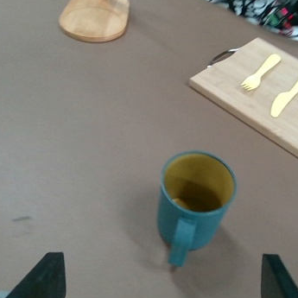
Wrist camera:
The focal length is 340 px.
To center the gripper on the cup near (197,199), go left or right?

right

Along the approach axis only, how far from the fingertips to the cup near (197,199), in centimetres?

27.2

